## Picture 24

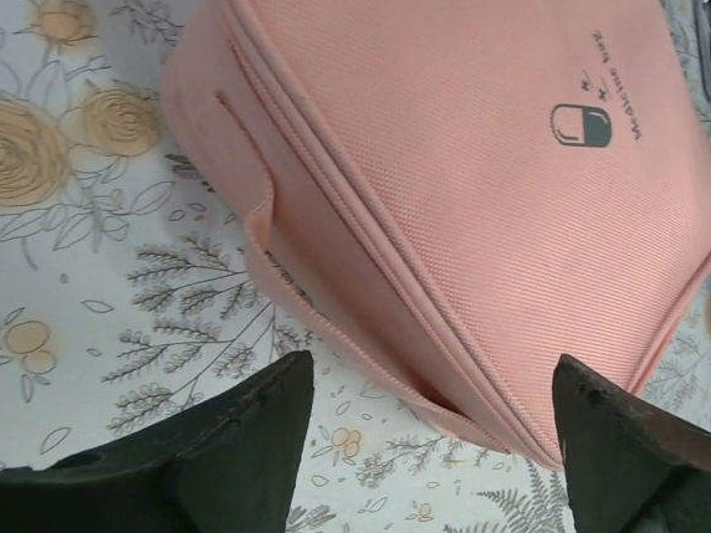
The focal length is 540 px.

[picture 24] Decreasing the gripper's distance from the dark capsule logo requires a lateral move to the right.
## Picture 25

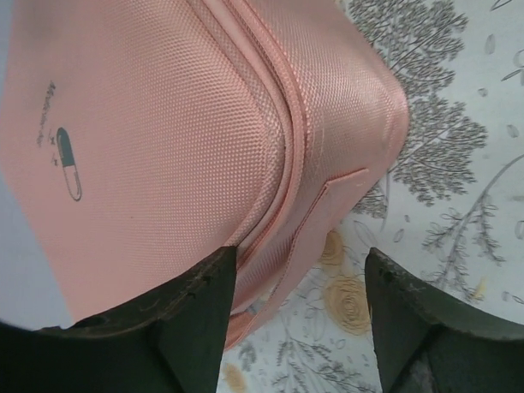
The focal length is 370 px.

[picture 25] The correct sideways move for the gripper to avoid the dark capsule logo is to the right.
